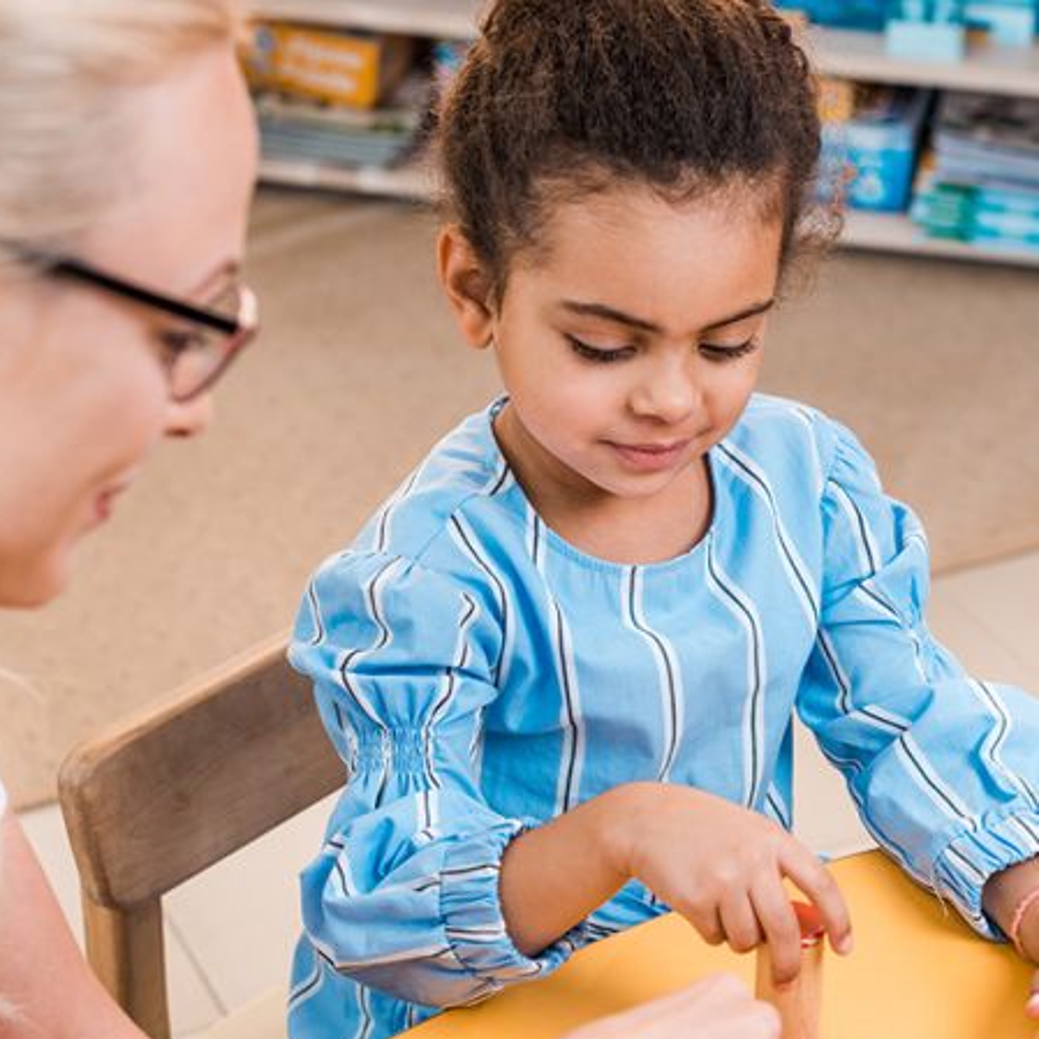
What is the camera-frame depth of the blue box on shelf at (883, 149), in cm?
395.5
